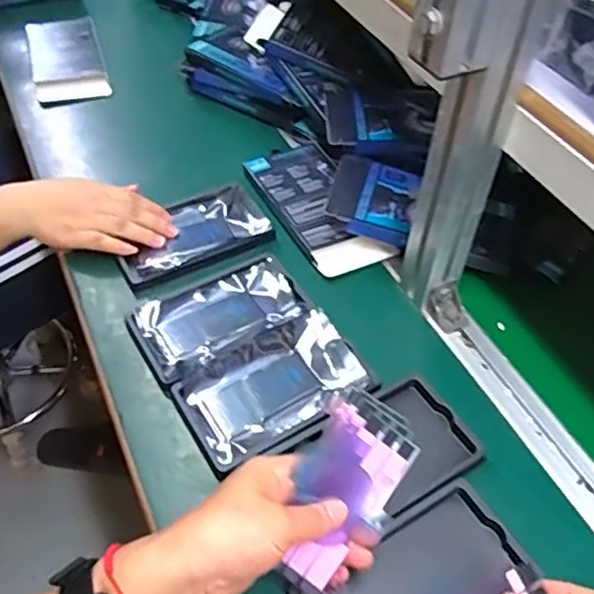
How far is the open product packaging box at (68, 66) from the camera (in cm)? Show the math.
Opposite edges: (62, 20), (74, 102)
Actual span ≈ 11.6 cm
Apparent span = √((74 − 62)² + (102 − 20)²) = 83 px
Focal length ≈ 620 px
Distance = focal length × actual span ÷ apparent span = 620 × 11.6 ÷ 83 = 86.7 cm
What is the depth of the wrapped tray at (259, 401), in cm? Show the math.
Opposite edges: (191, 432), (347, 343)
Actual span ≈ 15.5 cm
Apparent span = √((347 − 191)² + (432 − 343)²) = 180 px
Distance = focal length × actual span ÷ apparent span = 620 × 15.5 ÷ 180 = 53.4 cm
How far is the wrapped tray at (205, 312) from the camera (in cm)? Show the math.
Opposite edges: (141, 353), (287, 273)
Actual span ≈ 16.0 cm
Apparent span = √((287 − 141)² + (353 − 273)²) = 166 px
Distance = focal length × actual span ÷ apparent span = 620 × 16.0 ÷ 166 = 59.8 cm
